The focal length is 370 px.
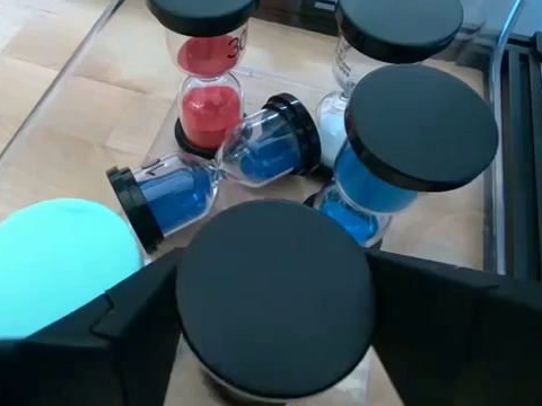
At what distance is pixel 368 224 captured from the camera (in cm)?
15.3

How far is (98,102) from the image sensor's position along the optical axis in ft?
0.772

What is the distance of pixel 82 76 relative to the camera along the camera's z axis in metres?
0.244

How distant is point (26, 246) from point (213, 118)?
0.122m

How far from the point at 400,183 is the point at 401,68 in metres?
0.041

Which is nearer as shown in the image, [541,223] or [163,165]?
[163,165]

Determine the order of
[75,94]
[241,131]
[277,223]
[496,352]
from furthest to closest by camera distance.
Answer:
1. [75,94]
2. [241,131]
3. [277,223]
4. [496,352]

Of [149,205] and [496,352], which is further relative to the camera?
[149,205]

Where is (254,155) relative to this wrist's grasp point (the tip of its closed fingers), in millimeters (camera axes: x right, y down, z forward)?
(-9, -42, 74)

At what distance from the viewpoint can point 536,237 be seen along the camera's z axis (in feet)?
0.655

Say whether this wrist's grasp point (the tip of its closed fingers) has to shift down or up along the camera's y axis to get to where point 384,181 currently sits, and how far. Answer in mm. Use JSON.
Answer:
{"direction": "up", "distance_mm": 25}

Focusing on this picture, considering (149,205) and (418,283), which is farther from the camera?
(149,205)

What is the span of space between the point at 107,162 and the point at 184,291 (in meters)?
0.163

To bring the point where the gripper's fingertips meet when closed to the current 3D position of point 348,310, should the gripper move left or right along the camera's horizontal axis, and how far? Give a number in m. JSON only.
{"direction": "right", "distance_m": 0.017}

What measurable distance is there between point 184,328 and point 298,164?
131 mm

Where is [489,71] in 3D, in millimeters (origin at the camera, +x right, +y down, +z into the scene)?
(152, -92, 271)

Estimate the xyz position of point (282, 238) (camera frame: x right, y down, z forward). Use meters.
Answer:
(0.003, 0.009, 0.090)

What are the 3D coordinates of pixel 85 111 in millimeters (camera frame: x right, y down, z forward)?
(-122, -61, 231)

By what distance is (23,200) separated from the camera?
0.653 feet

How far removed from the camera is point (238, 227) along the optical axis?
91mm

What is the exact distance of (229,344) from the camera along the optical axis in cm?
7.6

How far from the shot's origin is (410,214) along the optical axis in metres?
0.220

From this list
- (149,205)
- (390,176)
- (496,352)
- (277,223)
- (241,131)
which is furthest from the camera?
(241,131)

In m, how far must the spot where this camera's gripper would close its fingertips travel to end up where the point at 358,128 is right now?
0.049

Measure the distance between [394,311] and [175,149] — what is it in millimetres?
175

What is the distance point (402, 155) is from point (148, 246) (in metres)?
0.112

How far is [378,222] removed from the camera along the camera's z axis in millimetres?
154
